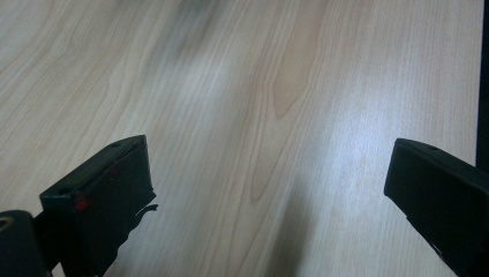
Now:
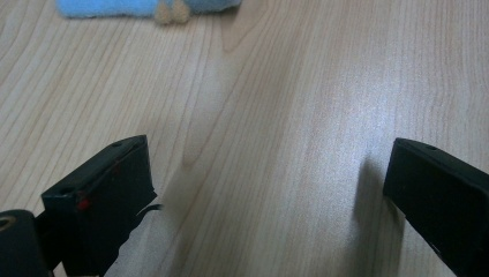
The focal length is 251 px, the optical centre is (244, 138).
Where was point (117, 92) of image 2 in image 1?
[199, 143]
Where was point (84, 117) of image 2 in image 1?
[176, 160]
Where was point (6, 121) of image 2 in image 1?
hidden
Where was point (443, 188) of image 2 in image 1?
on the gripper
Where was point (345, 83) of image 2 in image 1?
[362, 146]
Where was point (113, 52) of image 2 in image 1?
[194, 111]
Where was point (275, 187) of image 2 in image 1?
[314, 218]
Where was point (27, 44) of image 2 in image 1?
[127, 100]
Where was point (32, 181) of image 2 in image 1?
hidden
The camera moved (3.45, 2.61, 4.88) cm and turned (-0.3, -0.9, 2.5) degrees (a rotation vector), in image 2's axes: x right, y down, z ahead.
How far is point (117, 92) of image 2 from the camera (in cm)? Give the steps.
Match in image 1: (199, 143)
Lens distortion: small
Corrected for the turn = (199, 143) rotated by (0.3, 0.9, -2.5) degrees = (203, 144)
Shift in x = 203 - 117 = 86 px
Pixels from centre = 203 - 244 = -41 px
Depth = (focal length · move right - pixels from centre · move ahead) / shift = (251 · 3.45 - (-41) · 4.88) / 86 = (865.95 - (-200.08)) / 86 = 1066.03 / 86 = 12.4 cm
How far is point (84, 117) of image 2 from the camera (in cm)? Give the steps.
Match in image 1: (176, 160)
Lens distortion: small
Corrected for the turn = (176, 160) rotated by (0.3, 0.9, -2.5) degrees = (181, 161)
Shift in x = 181 - 84 = 97 px
Pixels from centre = 181 - 244 = -63 px
Depth = (focal length · move right - pixels from centre · move ahead) / shift = (251 · 3.45 - (-63) · 4.88) / 97 = (865.95 - (-307.44)) / 97 = 1173.39 / 97 = 12.1 cm
